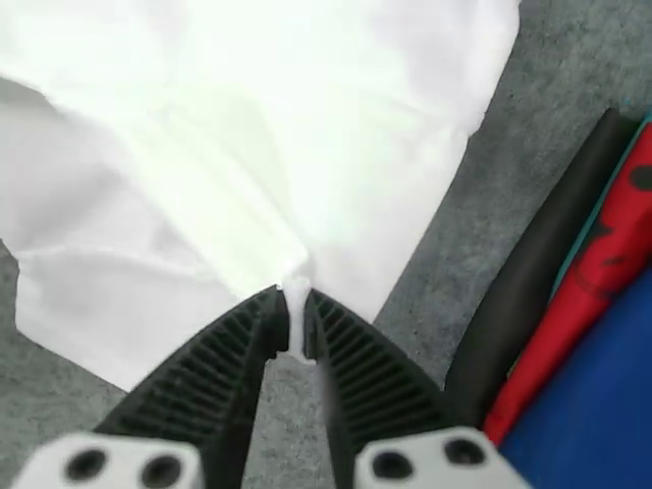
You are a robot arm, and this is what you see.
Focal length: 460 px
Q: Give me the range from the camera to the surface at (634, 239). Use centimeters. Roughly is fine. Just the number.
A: 17
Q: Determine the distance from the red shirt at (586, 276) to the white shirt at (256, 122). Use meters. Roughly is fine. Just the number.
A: 0.14
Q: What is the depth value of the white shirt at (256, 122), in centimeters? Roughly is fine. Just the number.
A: 18
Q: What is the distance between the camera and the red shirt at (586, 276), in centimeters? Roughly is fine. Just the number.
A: 18
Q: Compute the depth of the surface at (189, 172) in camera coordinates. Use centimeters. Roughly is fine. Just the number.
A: 18
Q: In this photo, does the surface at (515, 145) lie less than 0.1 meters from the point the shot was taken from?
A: no
